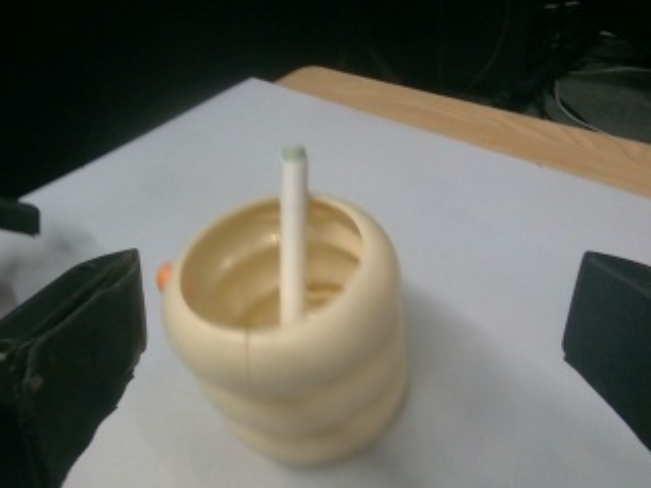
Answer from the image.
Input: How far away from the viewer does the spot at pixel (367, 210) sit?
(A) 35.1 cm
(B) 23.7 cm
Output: A
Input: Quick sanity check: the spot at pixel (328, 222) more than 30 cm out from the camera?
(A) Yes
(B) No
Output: B
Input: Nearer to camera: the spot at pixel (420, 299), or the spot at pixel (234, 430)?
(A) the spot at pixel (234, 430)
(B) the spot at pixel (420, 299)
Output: A
